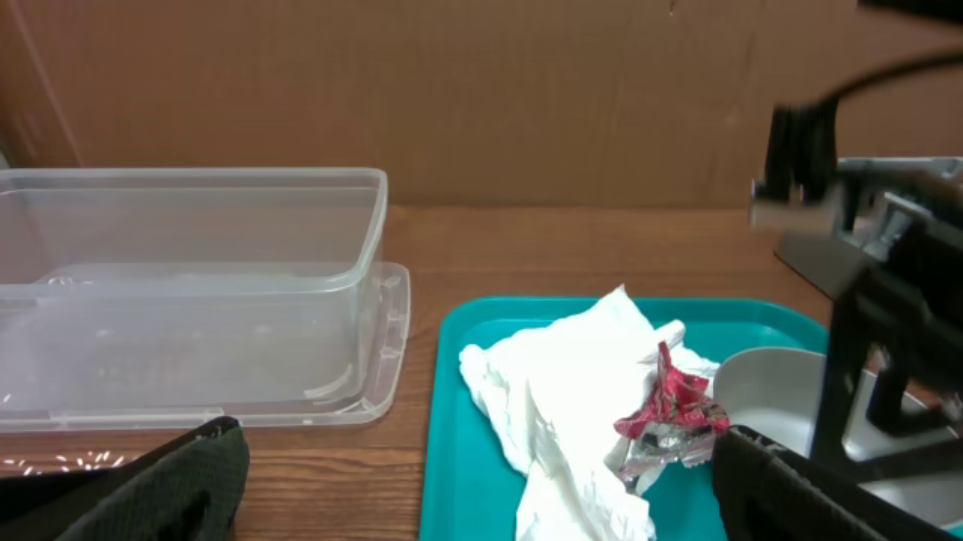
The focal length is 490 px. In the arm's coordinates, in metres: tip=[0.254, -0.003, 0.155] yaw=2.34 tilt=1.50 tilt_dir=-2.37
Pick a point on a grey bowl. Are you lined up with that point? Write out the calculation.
Grey bowl: pixel (768, 377)
Where the gripper would land, going straight down: below the image
Offset right in the image: about 0.180 m
Offset up in the image: about 0.163 m
Image right, in the arm's axes = (cos(yaw), sin(yaw)) = (cos(2.34), sin(2.34)) = (-0.696, 0.718)
Image up, in the arm's axes = (-sin(yaw), cos(yaw)) = (-0.718, -0.696)
Move = offset right * image right + offset up * image up = 0.180 * (-0.696, 0.718) + 0.163 * (-0.718, -0.696) = (-0.242, 0.016) m
New position = tip + move = (0.254, -0.003) + (-0.242, 0.016) = (0.012, 0.013) m
Length of the move = sqrt((-0.242)^2 + 0.016^2) = 0.243 m
Lined up (within 0.02 m)? 0.243 >= 0.02, so no
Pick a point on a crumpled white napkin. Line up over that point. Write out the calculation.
Crumpled white napkin: pixel (557, 391)
Where the gripper would land, going straight down: below the image
Offset right in the image: about 0.050 m
Offset up in the image: about 0.161 m
Image right, in the arm's axes = (cos(yaw), sin(yaw)) = (cos(2.34), sin(2.34)) = (-0.696, 0.718)
Image up, in the arm's axes = (-sin(yaw), cos(yaw)) = (-0.718, -0.696)
Move = offset right * image right + offset up * image up = 0.050 * (-0.696, 0.718) + 0.161 * (-0.718, -0.696) = (-0.150, -0.076) m
New position = tip + move = (0.254, -0.003) + (-0.150, -0.076) = (0.104, -0.079) m
Length of the move = sqrt((-0.150)^2 + (-0.076)^2) = 0.168 m
Lined up to begin with (within 0.02 m)? 0.168 >= 0.02, so no
